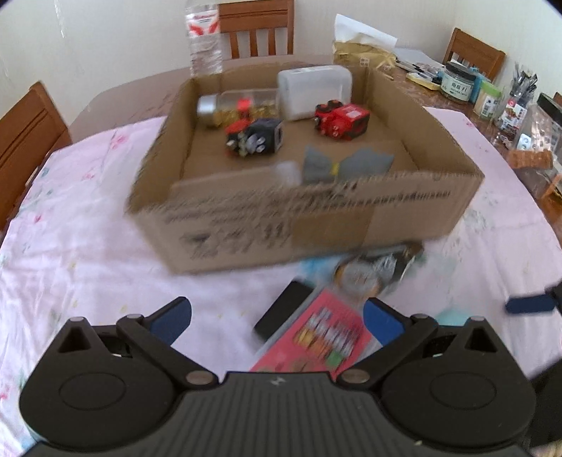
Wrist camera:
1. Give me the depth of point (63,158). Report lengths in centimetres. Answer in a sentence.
The z-distance from the camera to point (63,158) is 31.5 cm.
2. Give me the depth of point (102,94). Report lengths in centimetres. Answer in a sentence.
The z-distance from the camera to point (102,94) is 49.6 cm.
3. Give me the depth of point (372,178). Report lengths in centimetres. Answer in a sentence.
The z-distance from the camera to point (372,178) is 14.4 cm.
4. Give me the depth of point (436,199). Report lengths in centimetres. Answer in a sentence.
The z-distance from the camera to point (436,199) is 16.3 cm.
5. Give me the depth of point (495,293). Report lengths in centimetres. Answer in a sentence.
The z-distance from the camera to point (495,293) is 17.6 cm.
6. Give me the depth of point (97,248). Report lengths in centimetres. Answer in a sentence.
The z-distance from the camera to point (97,248) is 20.8 cm.
